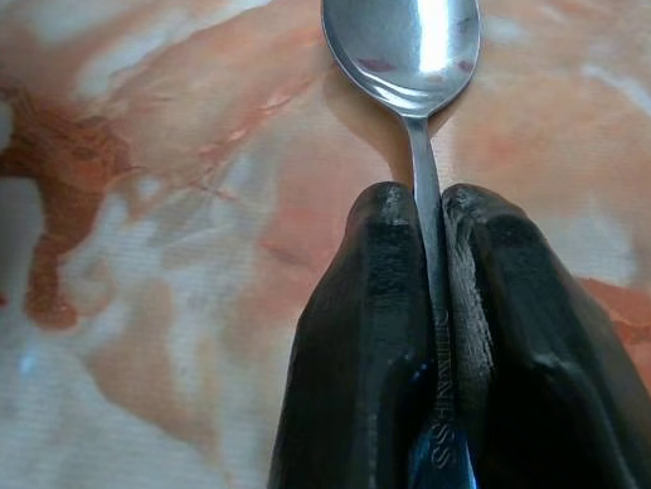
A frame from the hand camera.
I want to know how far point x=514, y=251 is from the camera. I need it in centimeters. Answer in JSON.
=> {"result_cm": 6.5}
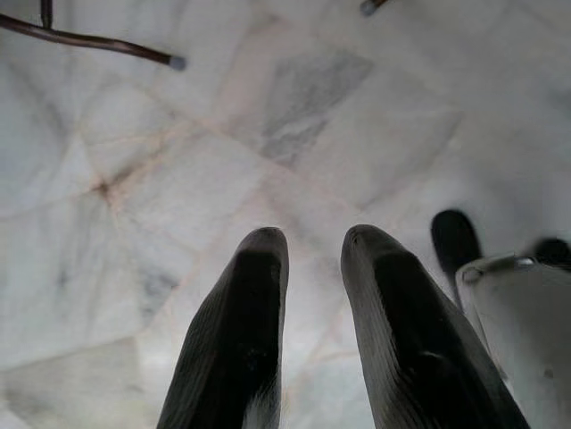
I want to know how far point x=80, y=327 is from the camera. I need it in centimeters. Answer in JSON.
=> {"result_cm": 79.9}
